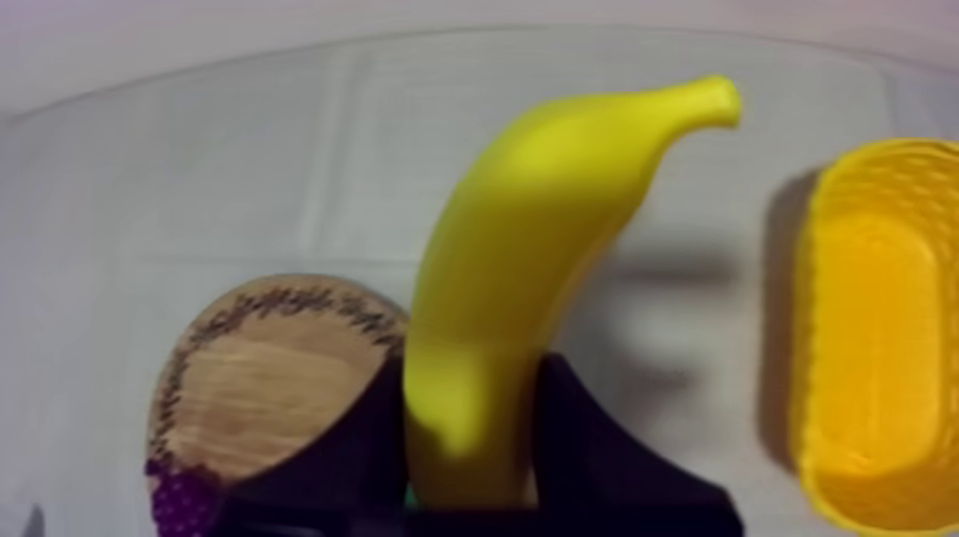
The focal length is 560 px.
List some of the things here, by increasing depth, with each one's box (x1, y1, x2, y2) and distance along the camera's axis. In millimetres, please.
1. yellow basket: [791, 139, 959, 536], 310 mm
2. round wooden board: [147, 274, 407, 484], 404 mm

